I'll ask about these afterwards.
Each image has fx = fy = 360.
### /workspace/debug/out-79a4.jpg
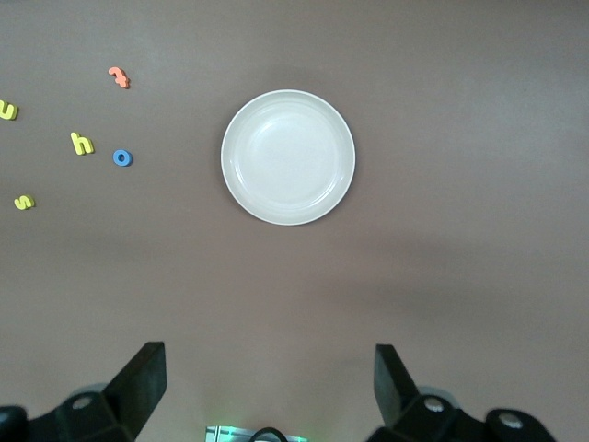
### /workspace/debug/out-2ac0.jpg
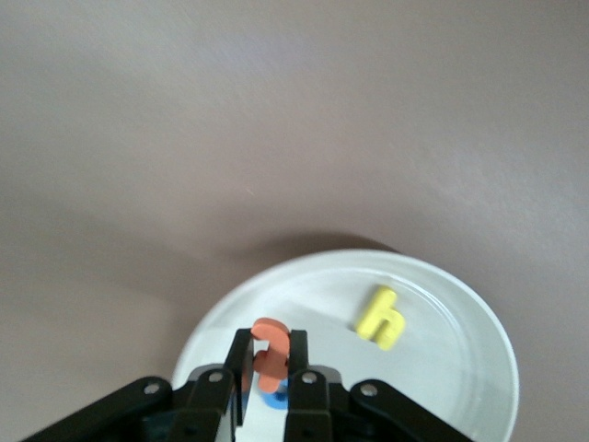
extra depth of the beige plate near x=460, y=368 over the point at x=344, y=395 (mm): 102
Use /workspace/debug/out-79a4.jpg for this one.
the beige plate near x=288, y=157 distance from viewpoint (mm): 546
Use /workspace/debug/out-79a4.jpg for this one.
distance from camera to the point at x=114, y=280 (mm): 600
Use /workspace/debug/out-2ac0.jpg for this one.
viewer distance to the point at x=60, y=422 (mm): 98
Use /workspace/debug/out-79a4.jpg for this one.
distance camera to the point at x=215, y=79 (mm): 524
